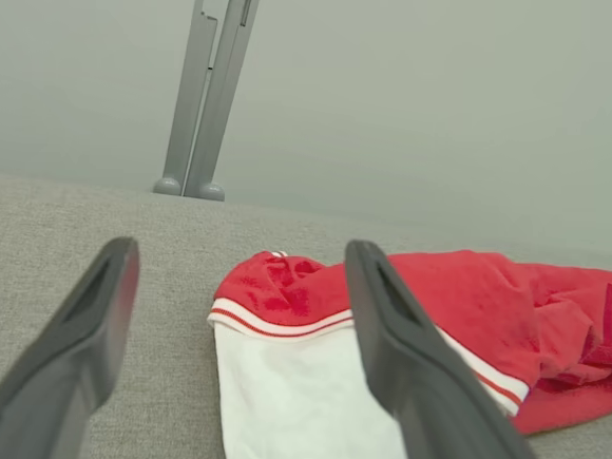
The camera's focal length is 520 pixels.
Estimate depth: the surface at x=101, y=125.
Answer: I'd say 652 millimetres.
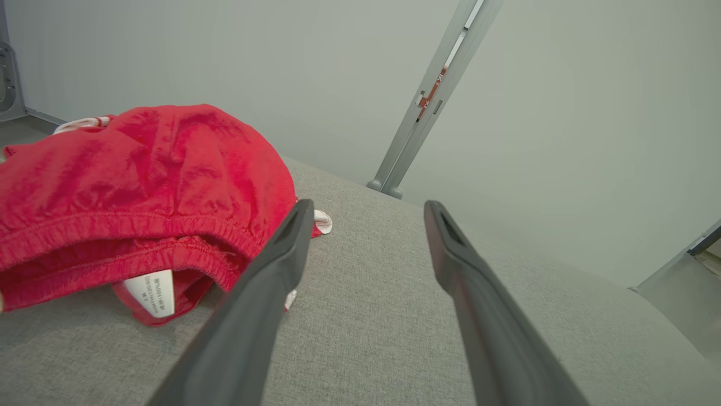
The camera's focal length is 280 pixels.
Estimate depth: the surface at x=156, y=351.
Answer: I'd say 168 millimetres.
